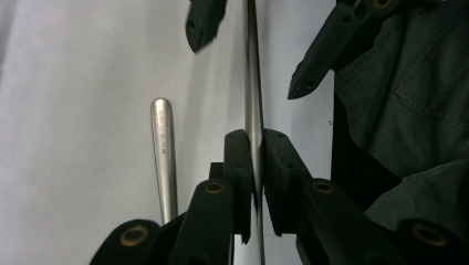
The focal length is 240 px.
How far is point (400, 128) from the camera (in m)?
0.230
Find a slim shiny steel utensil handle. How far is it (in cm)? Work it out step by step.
Location: (162, 112)
Edge pixels: (156, 161), (173, 160)
Size in the image = √((173 − 156)² + (161 − 160)²) = 17 px
Real size ≈ 1.2 cm
Depth = focal length × real size / size in the image = 240 × 1.2 / 17 = 16.9 cm
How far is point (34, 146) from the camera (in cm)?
15.6
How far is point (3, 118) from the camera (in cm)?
15.7
